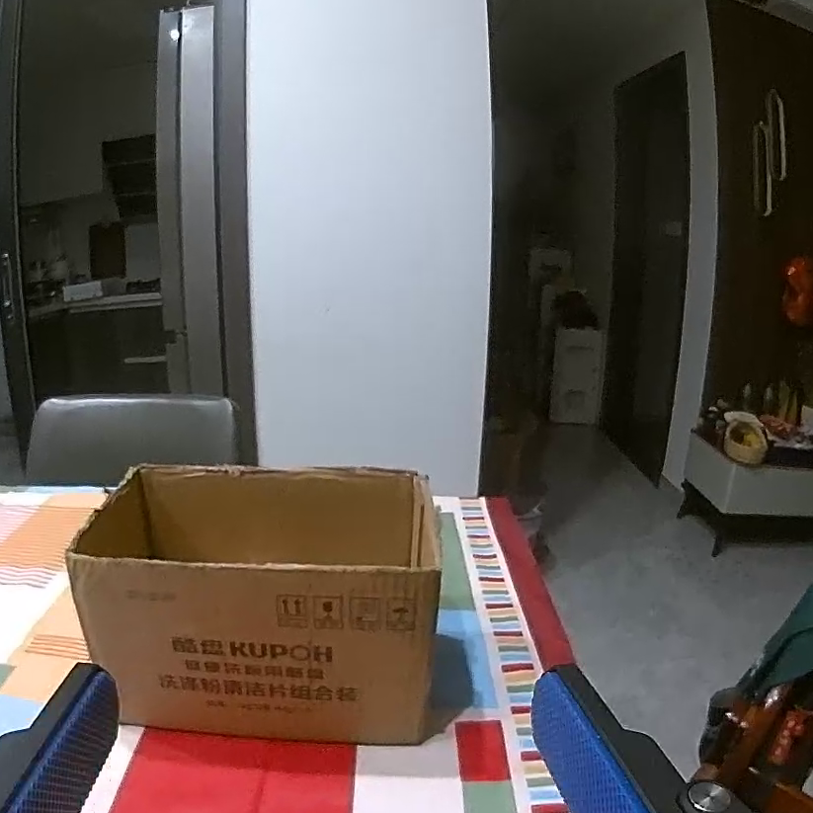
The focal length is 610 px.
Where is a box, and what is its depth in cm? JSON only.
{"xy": [263, 604], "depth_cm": 35.5}
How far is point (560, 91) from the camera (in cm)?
296.9
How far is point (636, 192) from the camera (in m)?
2.708
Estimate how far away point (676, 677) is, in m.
1.445
